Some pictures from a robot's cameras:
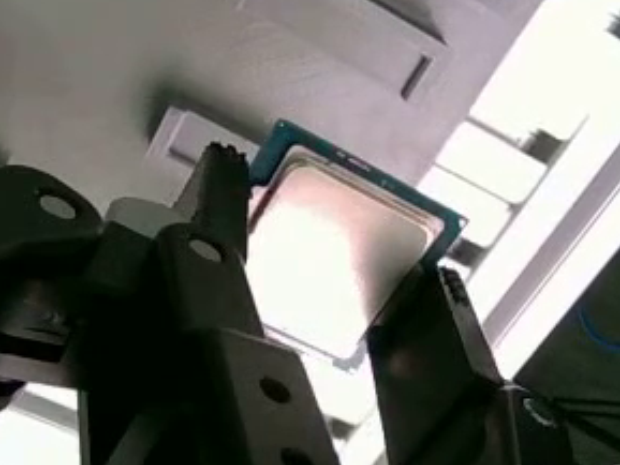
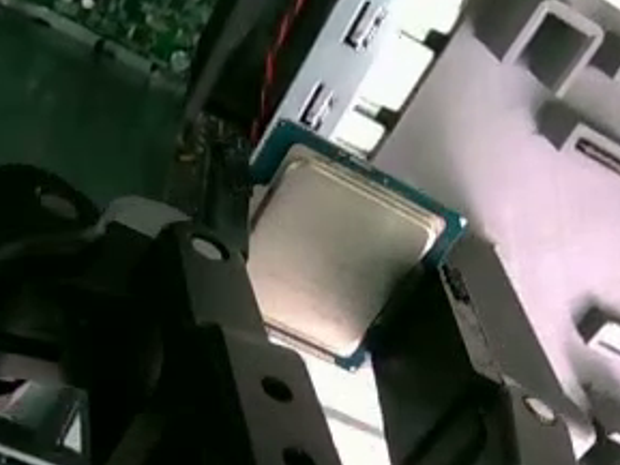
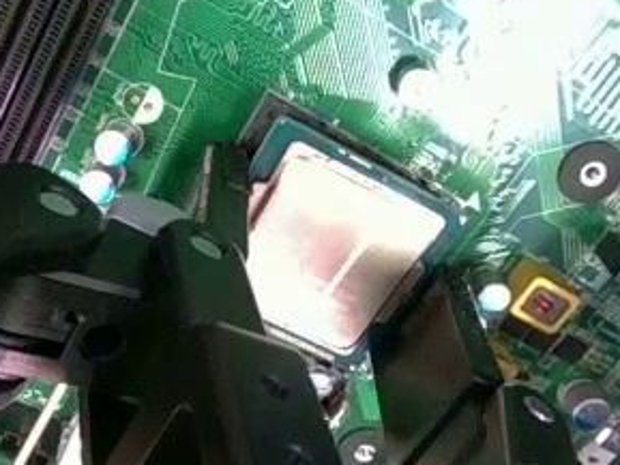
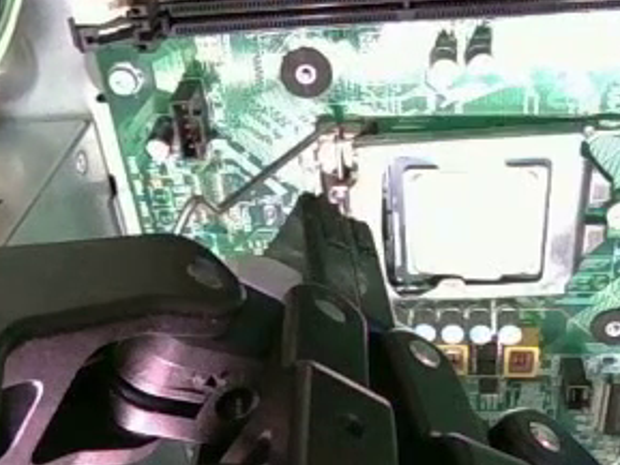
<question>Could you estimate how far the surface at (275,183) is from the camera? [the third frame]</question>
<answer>14 cm</answer>
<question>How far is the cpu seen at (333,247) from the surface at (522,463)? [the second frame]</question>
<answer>5 cm</answer>
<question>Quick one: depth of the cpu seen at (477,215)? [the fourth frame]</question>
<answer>21 cm</answer>
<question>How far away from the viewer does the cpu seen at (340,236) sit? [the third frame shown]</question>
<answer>15 cm</answer>
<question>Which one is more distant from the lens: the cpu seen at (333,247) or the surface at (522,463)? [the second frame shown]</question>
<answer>the cpu seen at (333,247)</answer>
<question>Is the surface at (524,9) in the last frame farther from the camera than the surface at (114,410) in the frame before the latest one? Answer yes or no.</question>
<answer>yes</answer>
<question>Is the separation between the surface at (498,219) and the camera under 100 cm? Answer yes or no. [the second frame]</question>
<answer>yes</answer>
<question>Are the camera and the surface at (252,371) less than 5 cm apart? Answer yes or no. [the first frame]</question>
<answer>no</answer>
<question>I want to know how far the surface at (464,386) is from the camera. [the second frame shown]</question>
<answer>12 cm</answer>
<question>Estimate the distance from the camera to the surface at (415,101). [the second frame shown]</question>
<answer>39 cm</answer>
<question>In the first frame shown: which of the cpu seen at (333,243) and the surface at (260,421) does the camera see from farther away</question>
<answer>the cpu seen at (333,243)</answer>
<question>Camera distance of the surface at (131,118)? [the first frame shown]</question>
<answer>24 cm</answer>
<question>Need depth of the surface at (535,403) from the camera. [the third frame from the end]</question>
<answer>12 cm</answer>
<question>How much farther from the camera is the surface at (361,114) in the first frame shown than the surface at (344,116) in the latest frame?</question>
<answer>4 cm</answer>
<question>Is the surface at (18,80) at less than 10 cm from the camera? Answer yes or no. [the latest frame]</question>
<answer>no</answer>
